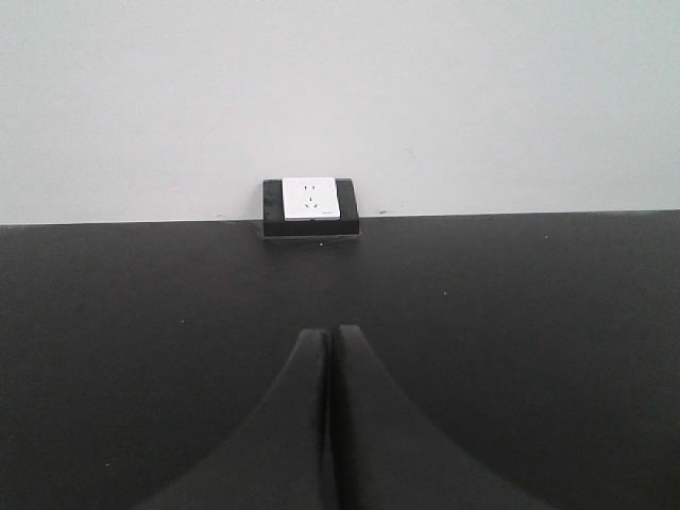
How far is point (405, 405) from where the picture was taken? I need it in cm.
Answer: 8.2 cm
How far back from point (596, 312) is point (648, 231) along the optical axis? I need it in cm.
Answer: 26.6 cm
Where along the depth axis is point (455, 31), counting from the camera? I need it in cm.
Answer: 80.4 cm
depth from camera for point (296, 435)
I need it in cm.
Answer: 7.4 cm
I need to know which is nearer the camera, point (447, 266) or point (412, 307).
Answer: point (412, 307)
